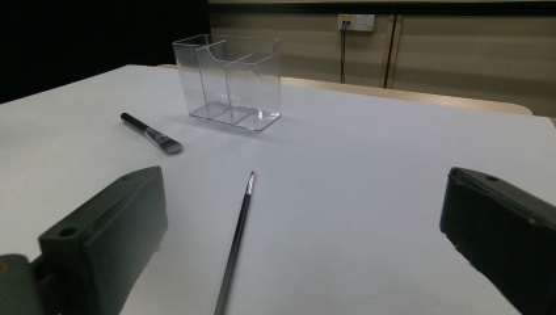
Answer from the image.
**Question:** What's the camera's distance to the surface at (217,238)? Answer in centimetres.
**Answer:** Somewhere near 21.6 cm.

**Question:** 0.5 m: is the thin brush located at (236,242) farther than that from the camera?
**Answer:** No

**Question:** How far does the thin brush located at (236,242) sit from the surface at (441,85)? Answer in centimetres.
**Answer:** Approximately 149.5 cm.

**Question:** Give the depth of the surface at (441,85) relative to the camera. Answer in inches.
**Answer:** Close to 54.3 in.

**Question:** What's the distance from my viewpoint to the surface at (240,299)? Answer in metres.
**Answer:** I'd estimate 0.174 m.

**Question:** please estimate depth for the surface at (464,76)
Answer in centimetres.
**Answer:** Close to 131.4 cm.

